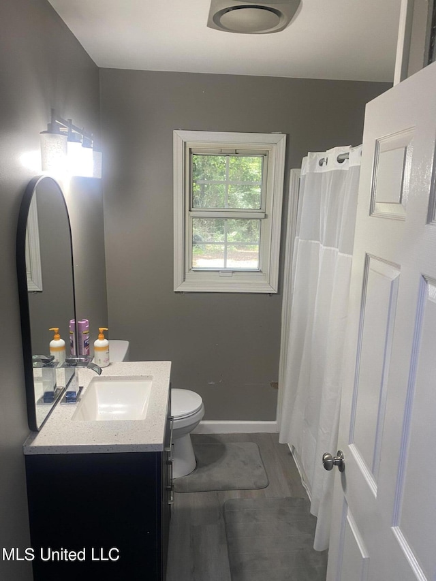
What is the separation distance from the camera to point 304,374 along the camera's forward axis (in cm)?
249

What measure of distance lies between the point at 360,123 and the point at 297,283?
1.17 meters

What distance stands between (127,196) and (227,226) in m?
0.69

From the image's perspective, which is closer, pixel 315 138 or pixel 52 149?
pixel 52 149

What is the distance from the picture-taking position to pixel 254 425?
318 centimetres

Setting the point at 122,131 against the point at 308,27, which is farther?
the point at 122,131

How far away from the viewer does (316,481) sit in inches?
82.9

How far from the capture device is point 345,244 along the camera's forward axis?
186 centimetres

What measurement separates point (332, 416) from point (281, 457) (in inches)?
42.6

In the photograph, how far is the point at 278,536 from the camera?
220 cm

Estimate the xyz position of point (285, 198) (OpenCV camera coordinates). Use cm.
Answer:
(44, -60, 288)

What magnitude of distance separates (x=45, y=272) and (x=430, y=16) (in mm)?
1402

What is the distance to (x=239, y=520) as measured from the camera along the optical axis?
2.31 meters

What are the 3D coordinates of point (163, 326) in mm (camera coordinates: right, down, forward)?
(-374, 246, 2992)

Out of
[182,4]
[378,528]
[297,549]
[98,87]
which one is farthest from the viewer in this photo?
[98,87]

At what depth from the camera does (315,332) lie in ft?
7.47

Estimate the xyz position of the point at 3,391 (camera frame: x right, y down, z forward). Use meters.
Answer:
(-0.63, 0.29, 1.28)

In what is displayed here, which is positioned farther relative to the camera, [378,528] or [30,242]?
[30,242]

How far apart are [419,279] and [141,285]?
7.40ft

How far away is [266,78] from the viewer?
2.74 meters

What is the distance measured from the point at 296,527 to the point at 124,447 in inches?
50.2

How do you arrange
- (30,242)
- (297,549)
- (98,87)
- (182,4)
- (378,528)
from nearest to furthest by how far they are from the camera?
1. (378,528)
2. (30,242)
3. (182,4)
4. (297,549)
5. (98,87)

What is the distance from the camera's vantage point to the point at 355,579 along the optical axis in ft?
3.91
